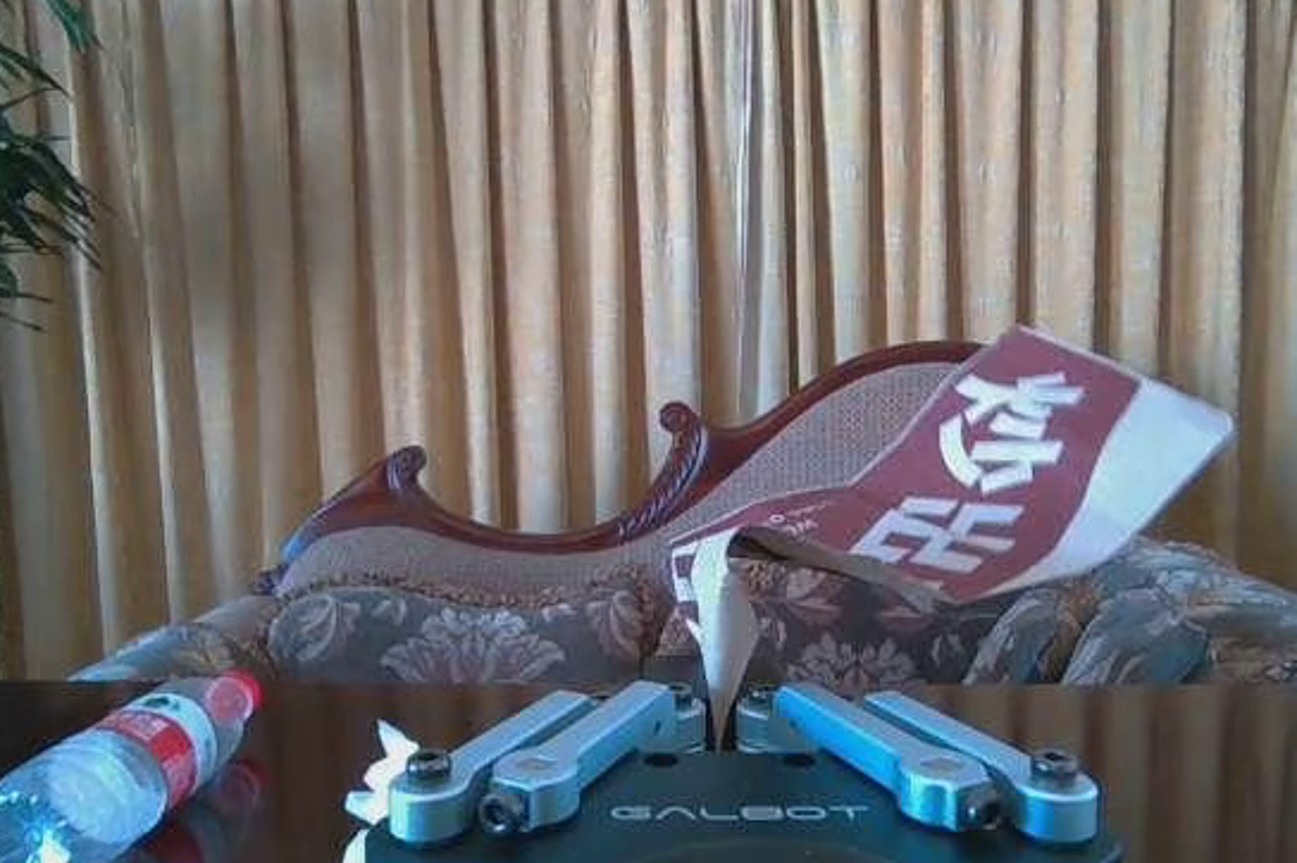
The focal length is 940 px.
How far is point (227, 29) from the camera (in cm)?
240.7
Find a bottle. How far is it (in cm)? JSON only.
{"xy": [87, 797], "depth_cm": 44.5}
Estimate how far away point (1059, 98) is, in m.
2.304
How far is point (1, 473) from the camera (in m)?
2.532
